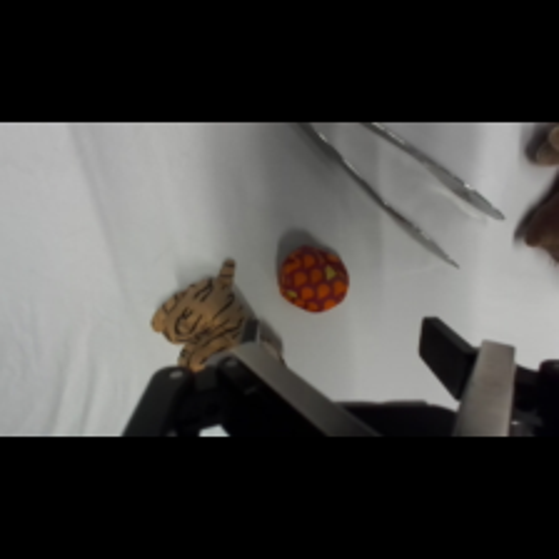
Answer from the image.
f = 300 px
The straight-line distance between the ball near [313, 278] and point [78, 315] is 25.2 cm.
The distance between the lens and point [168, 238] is 29.8 cm.
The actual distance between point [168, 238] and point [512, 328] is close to 37.8 cm.
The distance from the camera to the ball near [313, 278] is 27.2 cm.
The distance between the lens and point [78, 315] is 32.1 cm.
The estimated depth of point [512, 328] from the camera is 33.0 cm.
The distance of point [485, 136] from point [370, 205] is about 11.6 cm.
